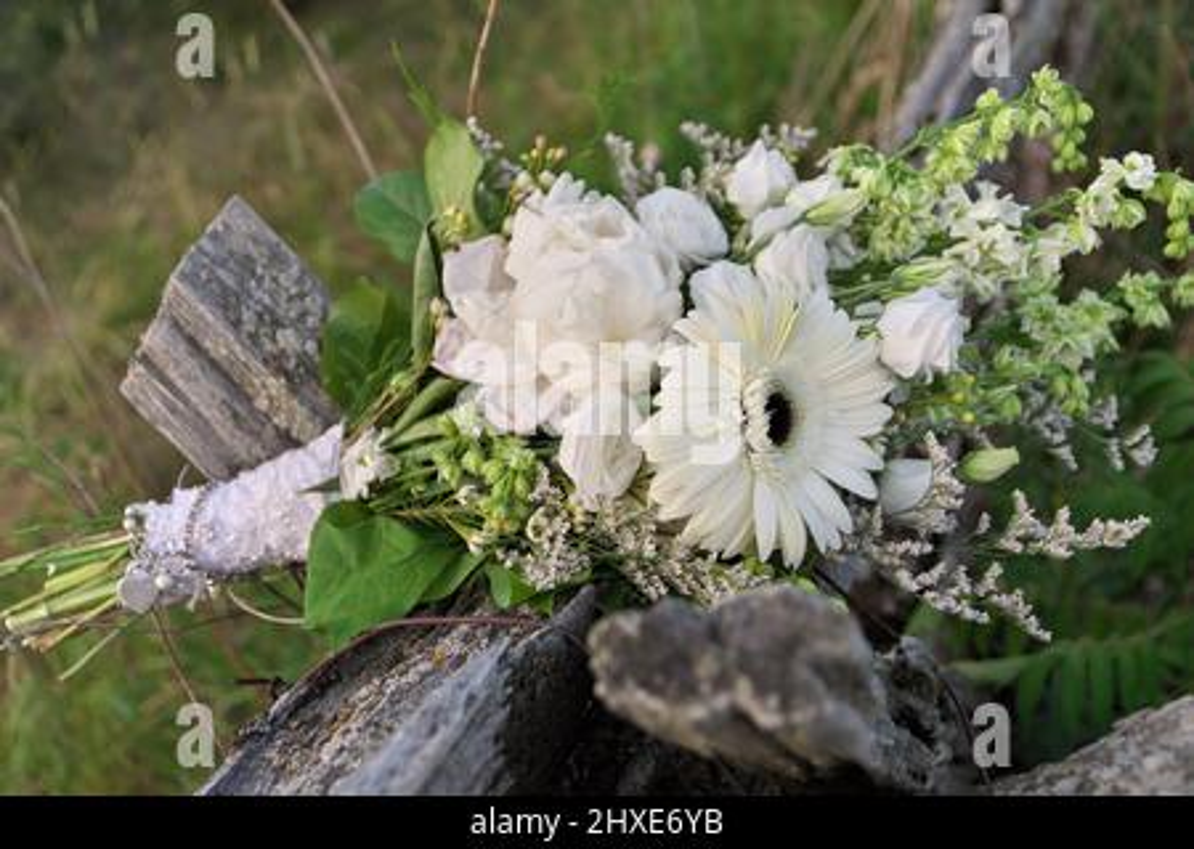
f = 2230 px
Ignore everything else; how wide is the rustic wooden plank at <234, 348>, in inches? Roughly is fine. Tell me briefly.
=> Around 3 in across.
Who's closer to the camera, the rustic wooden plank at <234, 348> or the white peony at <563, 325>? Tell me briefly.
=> Closer: the white peony
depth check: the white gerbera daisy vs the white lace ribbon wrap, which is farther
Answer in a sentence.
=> The white lace ribbon wrap is farther.
